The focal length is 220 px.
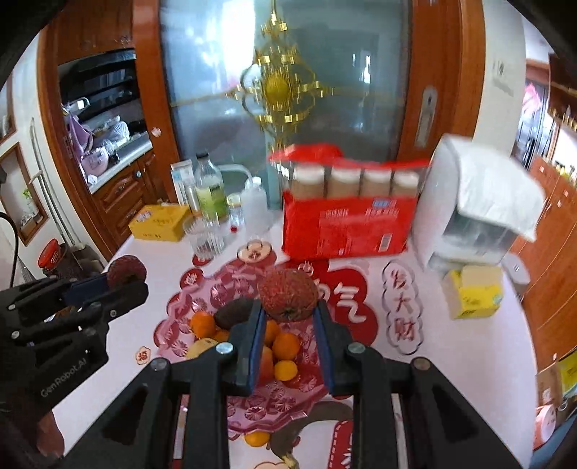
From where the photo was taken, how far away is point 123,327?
348 millimetres

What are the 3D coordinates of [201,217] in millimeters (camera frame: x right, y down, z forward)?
(-242, -85, 570)

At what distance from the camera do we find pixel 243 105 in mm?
442

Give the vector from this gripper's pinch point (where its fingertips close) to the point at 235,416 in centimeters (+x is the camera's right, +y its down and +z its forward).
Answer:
(-7.1, 18.1, 8.9)

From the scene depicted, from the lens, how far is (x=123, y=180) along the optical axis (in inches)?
43.69

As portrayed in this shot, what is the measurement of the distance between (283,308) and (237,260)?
1.274ft

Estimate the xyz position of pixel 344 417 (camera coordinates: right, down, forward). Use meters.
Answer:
(0.078, 0.242, 0.240)

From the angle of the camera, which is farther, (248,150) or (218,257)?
(248,150)

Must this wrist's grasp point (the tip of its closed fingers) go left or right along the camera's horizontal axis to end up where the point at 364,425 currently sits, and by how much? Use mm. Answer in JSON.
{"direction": "right", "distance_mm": 20}

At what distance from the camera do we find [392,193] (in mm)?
382

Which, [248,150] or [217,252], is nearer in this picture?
[217,252]

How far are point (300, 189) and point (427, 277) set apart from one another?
1.134 feet

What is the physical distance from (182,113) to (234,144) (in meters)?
0.18

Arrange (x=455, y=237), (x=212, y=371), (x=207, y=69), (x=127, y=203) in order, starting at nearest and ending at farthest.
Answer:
(x=212, y=371) → (x=455, y=237) → (x=207, y=69) → (x=127, y=203)

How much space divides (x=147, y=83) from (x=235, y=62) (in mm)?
257

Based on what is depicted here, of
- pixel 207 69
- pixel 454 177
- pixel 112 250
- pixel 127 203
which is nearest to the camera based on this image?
pixel 454 177

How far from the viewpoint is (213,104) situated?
45.2cm

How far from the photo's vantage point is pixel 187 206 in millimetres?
561

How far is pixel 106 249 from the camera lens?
1.00m

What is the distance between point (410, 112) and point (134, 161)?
1597 millimetres

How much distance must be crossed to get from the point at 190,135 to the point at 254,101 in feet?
0.69

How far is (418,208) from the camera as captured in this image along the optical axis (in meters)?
0.45

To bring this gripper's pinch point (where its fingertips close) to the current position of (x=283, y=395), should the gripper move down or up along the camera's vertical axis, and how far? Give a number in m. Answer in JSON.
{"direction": "down", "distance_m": 0.168}

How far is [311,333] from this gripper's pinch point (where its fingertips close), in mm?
221

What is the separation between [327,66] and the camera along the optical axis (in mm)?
354

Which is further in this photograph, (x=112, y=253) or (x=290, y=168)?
(x=112, y=253)

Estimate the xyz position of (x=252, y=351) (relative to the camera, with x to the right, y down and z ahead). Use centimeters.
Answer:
(-1.5, 4.2, 8.2)
